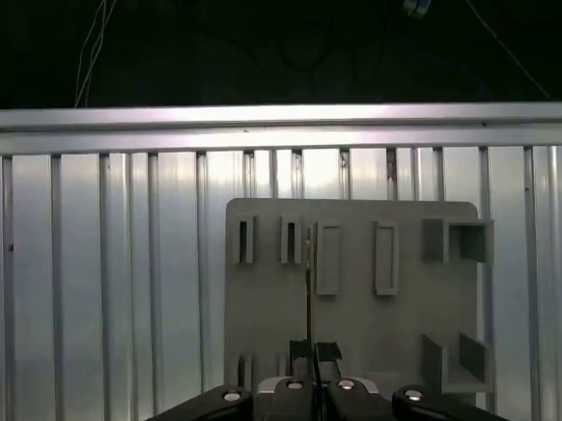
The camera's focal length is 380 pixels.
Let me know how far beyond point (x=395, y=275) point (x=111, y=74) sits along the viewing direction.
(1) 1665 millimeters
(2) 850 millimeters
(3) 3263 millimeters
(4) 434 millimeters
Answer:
(2) 850 millimeters
